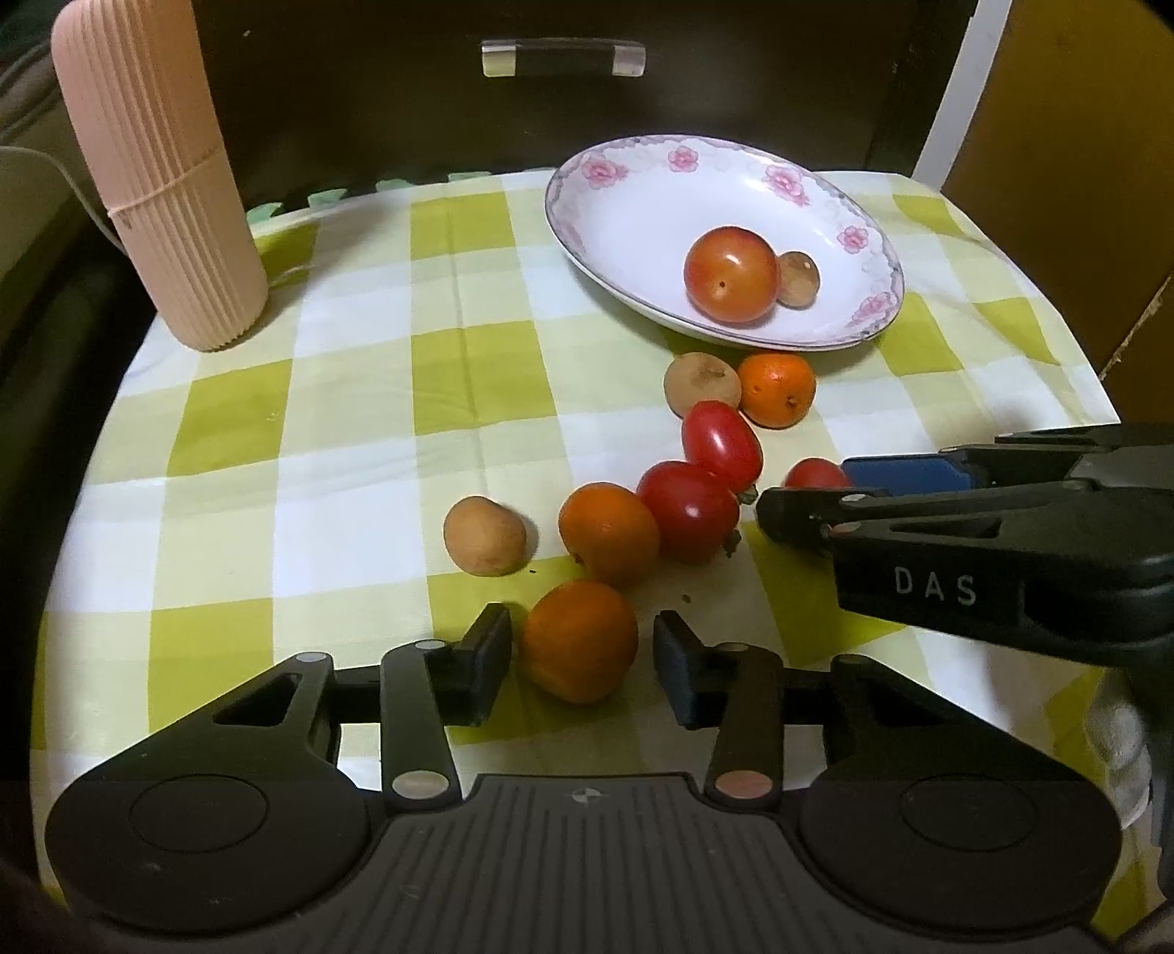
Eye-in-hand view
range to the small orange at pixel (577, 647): 14.5 centimetres
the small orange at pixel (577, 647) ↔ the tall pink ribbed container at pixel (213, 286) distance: 21.7 centimetres
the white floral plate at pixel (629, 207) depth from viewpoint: 27.6 centimetres
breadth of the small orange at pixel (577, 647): 3.2 centimetres
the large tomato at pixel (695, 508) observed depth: 17.3 centimetres
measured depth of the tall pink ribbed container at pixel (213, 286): 19.1 centimetres
